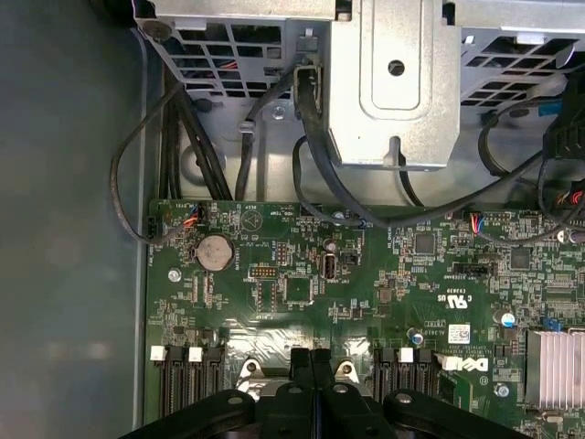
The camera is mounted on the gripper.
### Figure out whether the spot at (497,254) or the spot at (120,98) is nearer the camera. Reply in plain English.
The spot at (120,98).

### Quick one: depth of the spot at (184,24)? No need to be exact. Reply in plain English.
The spot at (184,24) sits about 0.14m away.

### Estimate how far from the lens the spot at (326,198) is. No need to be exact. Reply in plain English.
Maybe 0.22m.

